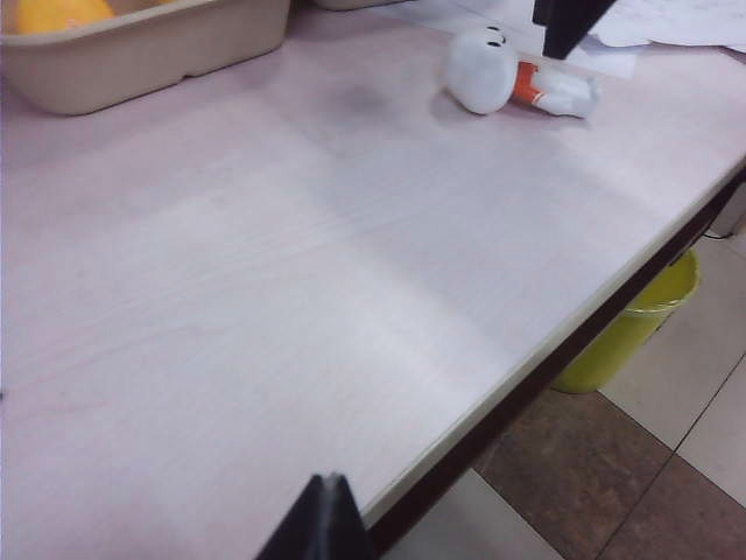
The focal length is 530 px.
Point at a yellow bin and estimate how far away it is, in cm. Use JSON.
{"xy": [635, 329], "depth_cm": 80.7}
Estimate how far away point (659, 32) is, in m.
0.375
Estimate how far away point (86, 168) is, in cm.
24.8
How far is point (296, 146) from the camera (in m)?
0.269
